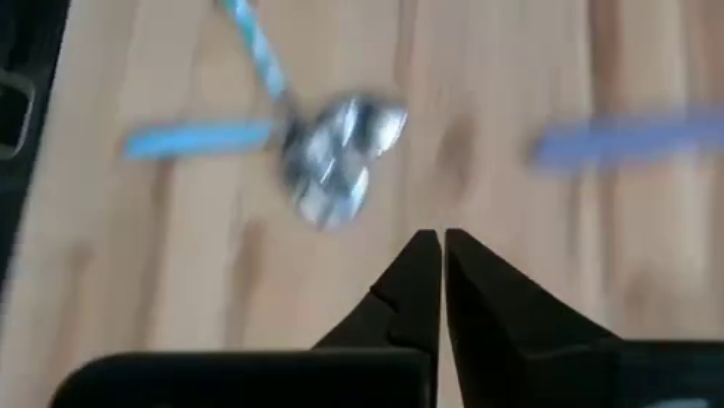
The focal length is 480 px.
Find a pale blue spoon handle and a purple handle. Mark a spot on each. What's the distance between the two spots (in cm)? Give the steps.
Pale blue spoon handle: at (231, 136), depth ≈ 26.4 cm
Purple handle: at (602, 144), depth ≈ 22.4 cm
Gap across the image ≈ 18.7 cm
Depth gap = 26.4 - 22.4 = 4.0 cm
Total distance = sqrt(gap across the image^2 + depth gap^2) = sqrt(18.7^2 + 4.0^2) = 19.1 cm
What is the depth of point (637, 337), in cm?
20.8
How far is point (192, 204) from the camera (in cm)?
26.3
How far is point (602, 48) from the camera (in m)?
0.240
